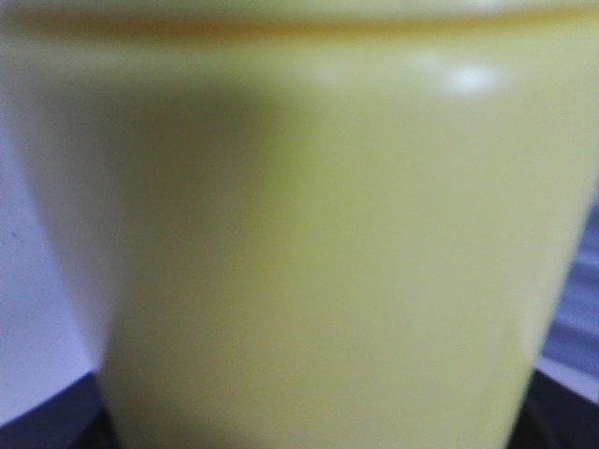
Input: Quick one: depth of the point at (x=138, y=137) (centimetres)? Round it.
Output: About 8 cm
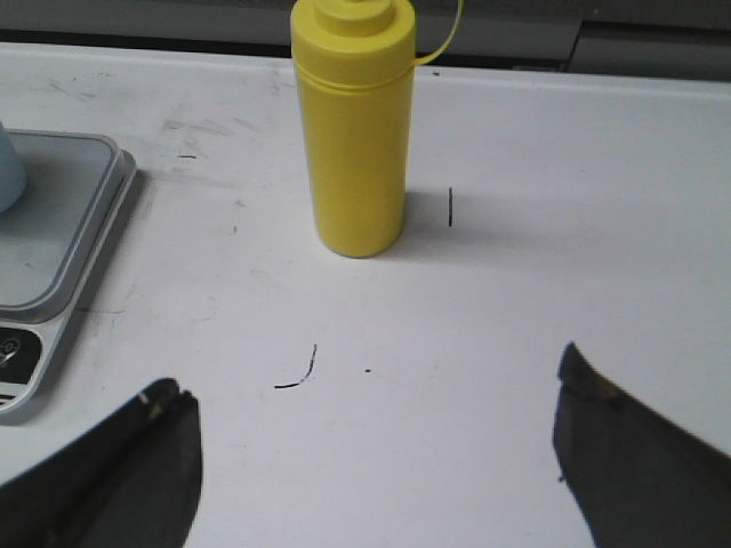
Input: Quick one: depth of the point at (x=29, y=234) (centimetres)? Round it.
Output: About 35 cm
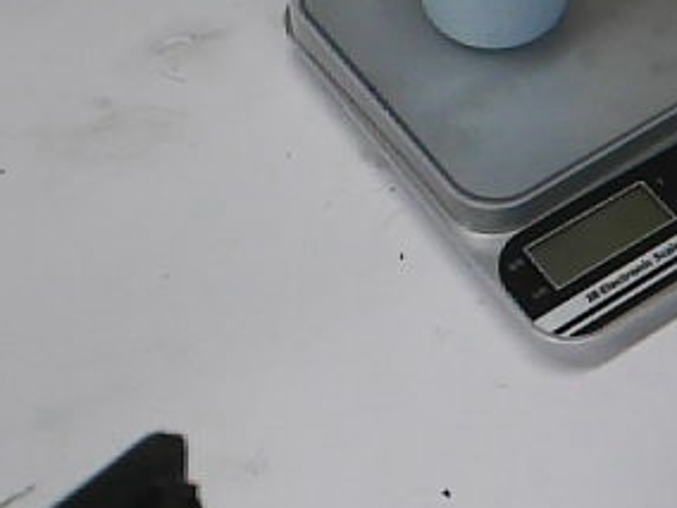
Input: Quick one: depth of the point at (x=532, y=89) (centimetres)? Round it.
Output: About 43 cm
